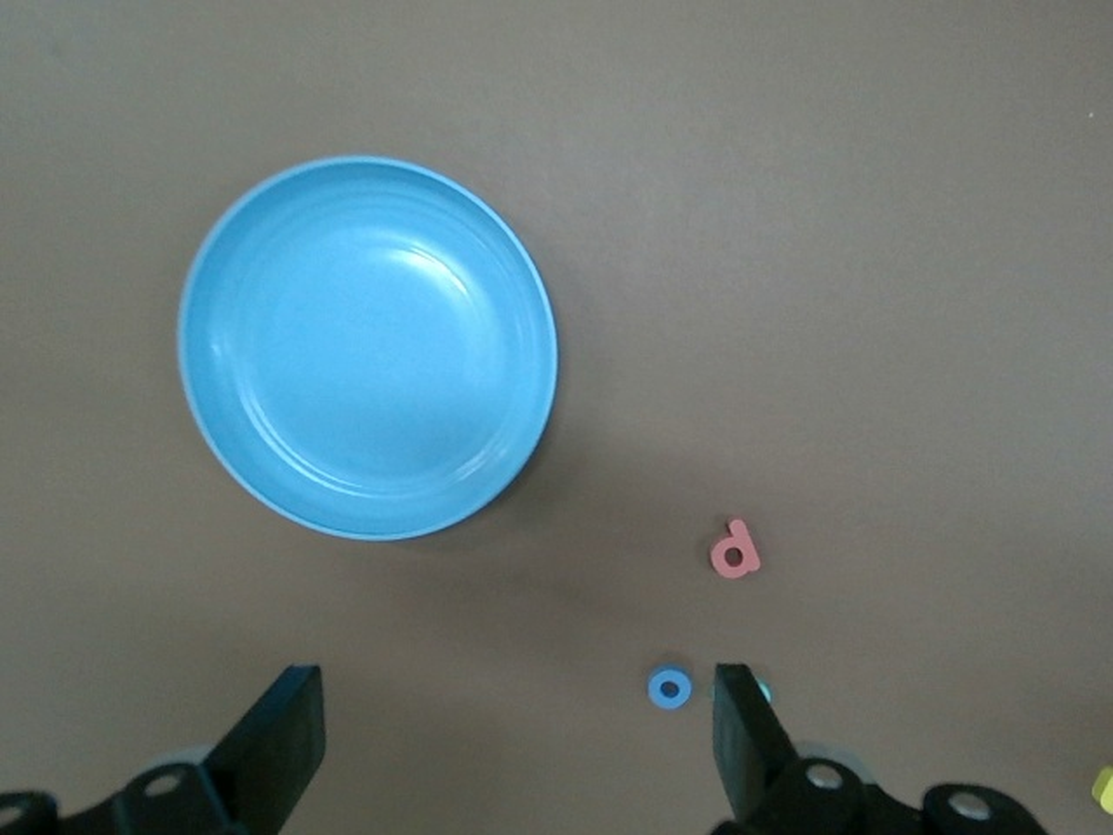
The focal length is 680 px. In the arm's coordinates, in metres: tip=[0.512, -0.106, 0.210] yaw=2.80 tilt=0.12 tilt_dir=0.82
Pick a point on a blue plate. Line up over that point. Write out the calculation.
Blue plate: at (367, 347)
Spot straight below the gripper: (561, 459)
Offset right in the picture ~ -0.105 m
Offset up in the picture ~ 0.065 m
Picture right, in the arm's axes = (cos(yaw), sin(yaw)) = (cos(2.80), sin(2.80)) = (-0.942, 0.335)
Picture up, in the arm's axes = (-sin(yaw), cos(yaw)) = (-0.335, -0.942)
Move = offset right * picture right + offset up * picture up = -0.105 * (-0.942, 0.335) + 0.065 * (-0.335, -0.942) = (0.077, -0.096) m
New position = tip + move = (0.512, -0.106) + (0.077, -0.096) = (0.589, -0.202) m
Distance to move = sqrt(0.077**2 + (-0.096)**2) = 0.123 m
Already lined up (within 0.02 m)? 0.123 >= 0.02, so no
